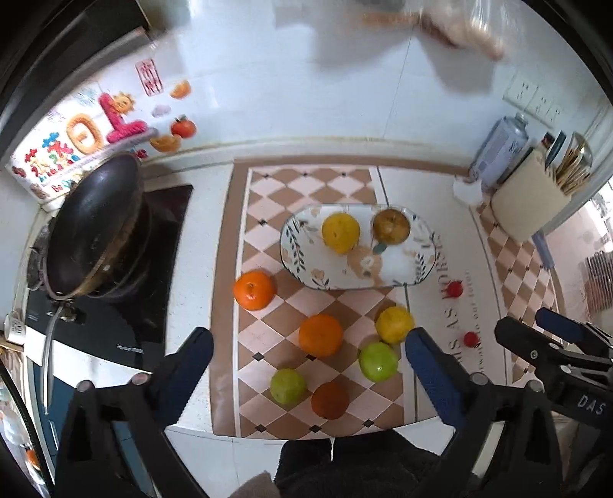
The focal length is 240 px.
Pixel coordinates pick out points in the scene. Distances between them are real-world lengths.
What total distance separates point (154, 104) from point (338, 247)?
46.9 cm

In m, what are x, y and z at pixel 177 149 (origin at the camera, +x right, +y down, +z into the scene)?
(-0.310, -0.263, 0.453)

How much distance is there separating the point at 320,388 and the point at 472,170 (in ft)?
2.06

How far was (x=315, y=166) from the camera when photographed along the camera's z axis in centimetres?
49.3

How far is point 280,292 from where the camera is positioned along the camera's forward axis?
381 mm

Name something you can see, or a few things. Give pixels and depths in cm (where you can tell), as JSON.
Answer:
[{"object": "spray can", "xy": [501, 149]}, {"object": "black wok", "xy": [91, 229]}, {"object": "yellow fruit", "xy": [340, 232], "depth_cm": 35.7}, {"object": "brownish fruit", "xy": [390, 226], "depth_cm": 36.0}, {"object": "cream utensil holder", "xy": [532, 199]}, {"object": "oval floral plate", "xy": [306, 257], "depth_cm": 39.7}]

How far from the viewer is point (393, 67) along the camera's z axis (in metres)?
0.30

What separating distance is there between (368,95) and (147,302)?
580 mm

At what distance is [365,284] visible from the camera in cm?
36.7

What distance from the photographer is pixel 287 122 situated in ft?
1.40

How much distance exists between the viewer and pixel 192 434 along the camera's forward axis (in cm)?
85.6

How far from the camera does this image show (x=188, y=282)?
1.262 feet

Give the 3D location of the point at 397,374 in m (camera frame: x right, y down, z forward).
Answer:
(0.145, 0.185, 0.327)

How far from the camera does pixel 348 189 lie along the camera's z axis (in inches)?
18.44

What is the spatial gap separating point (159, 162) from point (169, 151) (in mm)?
42

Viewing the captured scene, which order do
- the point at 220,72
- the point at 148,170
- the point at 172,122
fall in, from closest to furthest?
the point at 220,72 → the point at 172,122 → the point at 148,170

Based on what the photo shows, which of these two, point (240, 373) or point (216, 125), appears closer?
point (240, 373)

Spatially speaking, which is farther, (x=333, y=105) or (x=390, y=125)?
(x=390, y=125)
